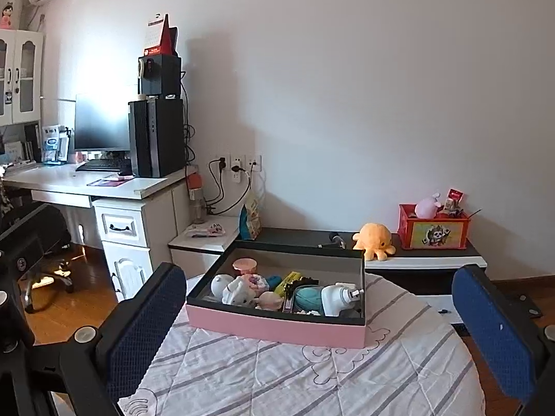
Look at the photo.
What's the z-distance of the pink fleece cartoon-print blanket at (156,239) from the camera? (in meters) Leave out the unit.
not visible
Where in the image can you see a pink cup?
(245,265)
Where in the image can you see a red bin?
(432,231)
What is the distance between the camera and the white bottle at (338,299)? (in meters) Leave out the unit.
0.47
